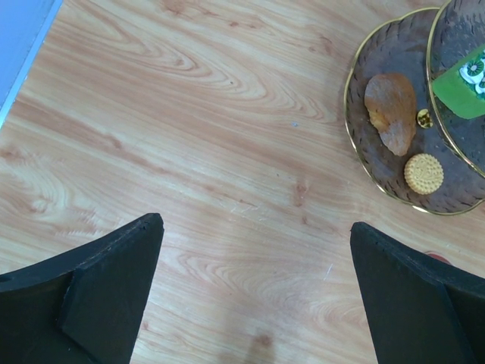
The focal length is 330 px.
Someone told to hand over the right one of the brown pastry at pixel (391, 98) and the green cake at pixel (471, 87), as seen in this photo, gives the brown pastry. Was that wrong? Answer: yes
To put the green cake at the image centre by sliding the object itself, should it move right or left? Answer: left
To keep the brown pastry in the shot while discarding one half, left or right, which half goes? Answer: left
